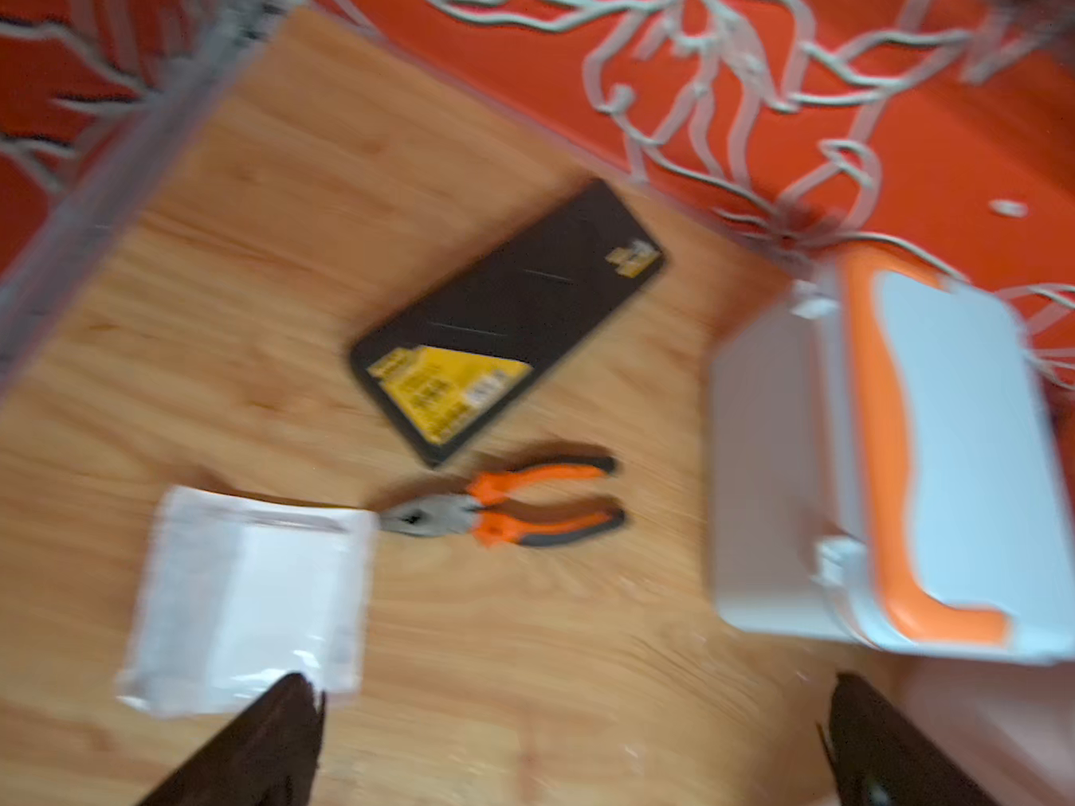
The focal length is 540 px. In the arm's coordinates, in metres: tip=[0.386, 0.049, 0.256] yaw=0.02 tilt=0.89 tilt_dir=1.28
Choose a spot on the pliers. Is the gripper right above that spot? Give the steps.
Pliers: at (453, 514)
Going straight down, the gripper lands at: (427, 643)
Error right in the picture: about 0.007 m
Error up in the picture: about 0.068 m
Picture right, in the arm's axes = (cos(yaw), sin(yaw)) = (cos(0.02), sin(0.02)) = (1.000, 0.020)
Picture up, in the arm's axes = (-sin(yaw), cos(yaw)) = (-0.020, 1.000)
Move = error right * picture right + error up * picture up = 0.007 * (1.000, 0.020) + 0.068 * (-0.020, 1.000) = (0.006, 0.068) m
Target = tip + move = (0.386, 0.049) + (0.006, 0.068) = (0.392, 0.117) m
Distance to move = sqrt(0.006^2 + 0.068^2) = 0.068 m
Lined up (within 0.02 m)? 0.068 >= 0.02, so no
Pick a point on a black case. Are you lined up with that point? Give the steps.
Black case: at (532, 298)
Going straight down, the gripper lands at: (427, 643)
Error right in the picture: about 0.051 m
Error up in the picture: about 0.212 m
Picture right, in the arm's axes = (cos(yaw), sin(yaw)) = (cos(0.02), sin(0.02)) = (1.000, 0.020)
Picture up, in the arm's axes = (-sin(yaw), cos(yaw)) = (-0.020, 1.000)
Move = error right * picture right + error up * picture up = 0.051 * (1.000, 0.020) + 0.212 * (-0.020, 1.000) = (0.047, 0.213) m
Target = tip + move = (0.386, 0.049) + (0.047, 0.213) = (0.433, 0.262) m
Distance to move = sqrt(0.047^2 + 0.213^2) = 0.218 m
Lined up (within 0.02 m)? 0.218 >= 0.02, so no
